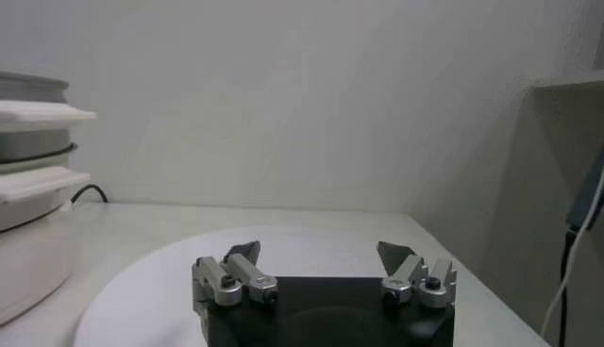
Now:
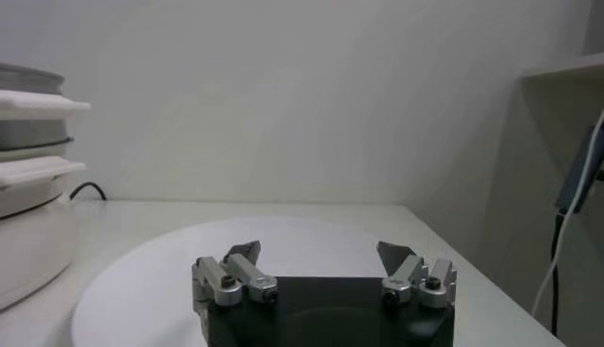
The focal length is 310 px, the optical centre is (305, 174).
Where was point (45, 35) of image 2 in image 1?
[50, 34]
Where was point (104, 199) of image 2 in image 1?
[105, 201]
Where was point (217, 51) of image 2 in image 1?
[224, 54]
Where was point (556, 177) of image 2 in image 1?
[564, 190]
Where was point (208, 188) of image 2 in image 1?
[211, 192]
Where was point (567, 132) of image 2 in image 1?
[577, 145]
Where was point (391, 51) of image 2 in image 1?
[400, 59]
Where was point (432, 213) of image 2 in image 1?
[437, 223]
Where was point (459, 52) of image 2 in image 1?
[469, 61]
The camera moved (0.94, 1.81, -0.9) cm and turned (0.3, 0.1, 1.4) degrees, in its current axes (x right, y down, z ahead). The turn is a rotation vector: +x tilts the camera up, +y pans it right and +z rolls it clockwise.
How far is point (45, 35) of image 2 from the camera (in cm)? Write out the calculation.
Match in image 1: (50, 34)
Lens distortion: small
Corrected for the turn = (50, 34) rotated by (-0.3, -0.1, -1.4) degrees = (46, 42)
Parallax in y = 42 - 35 = 7 px, too small to triangulate
Estimated depth ≈ 58.2 cm
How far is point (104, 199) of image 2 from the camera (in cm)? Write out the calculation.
Match in image 1: (105, 201)
Lens distortion: small
Corrected for the turn = (105, 201) rotated by (-0.3, -0.1, -1.4) degrees = (105, 208)
Parallax in y = 208 - 199 = 9 px, too small to triangulate
Estimated depth ≈ 63.4 cm
